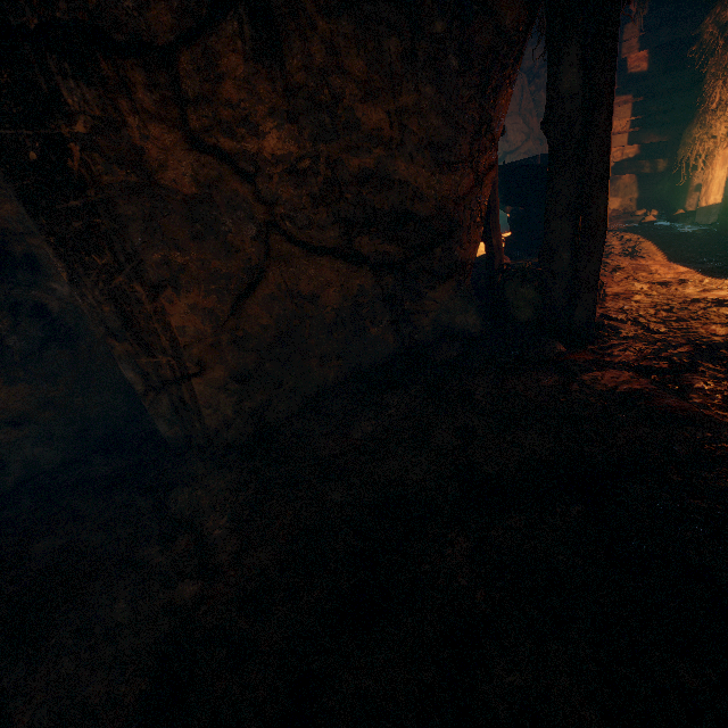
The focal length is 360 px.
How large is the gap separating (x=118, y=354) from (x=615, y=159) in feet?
32.5

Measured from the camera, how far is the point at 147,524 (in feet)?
9.87

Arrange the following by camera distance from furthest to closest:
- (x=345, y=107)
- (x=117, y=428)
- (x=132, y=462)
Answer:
(x=117, y=428)
(x=132, y=462)
(x=345, y=107)

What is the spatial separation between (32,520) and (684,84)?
1085cm

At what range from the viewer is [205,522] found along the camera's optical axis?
2.91m

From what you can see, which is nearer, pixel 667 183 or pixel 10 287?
pixel 10 287

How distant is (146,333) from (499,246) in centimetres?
478

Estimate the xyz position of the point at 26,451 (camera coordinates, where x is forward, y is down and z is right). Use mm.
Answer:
(4164, 995, -3858)

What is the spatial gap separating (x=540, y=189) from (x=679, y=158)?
2.48m

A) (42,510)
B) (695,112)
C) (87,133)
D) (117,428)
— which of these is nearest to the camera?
(87,133)

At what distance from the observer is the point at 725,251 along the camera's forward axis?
533 centimetres

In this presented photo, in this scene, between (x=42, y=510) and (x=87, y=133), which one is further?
(x=42, y=510)

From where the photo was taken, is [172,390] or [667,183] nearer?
[172,390]

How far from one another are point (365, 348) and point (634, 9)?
8147mm

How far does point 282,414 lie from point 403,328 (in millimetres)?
1890

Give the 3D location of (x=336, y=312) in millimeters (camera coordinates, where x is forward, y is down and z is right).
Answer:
(4020, -572, -308)

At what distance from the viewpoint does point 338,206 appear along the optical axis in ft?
11.4

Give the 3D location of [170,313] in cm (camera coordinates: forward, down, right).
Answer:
(321, -45, -171)

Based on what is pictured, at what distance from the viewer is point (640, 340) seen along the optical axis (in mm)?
3809

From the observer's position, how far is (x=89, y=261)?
3002 millimetres

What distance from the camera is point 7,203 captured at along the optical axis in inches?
148

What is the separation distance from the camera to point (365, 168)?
10.9ft

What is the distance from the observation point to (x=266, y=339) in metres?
3.62
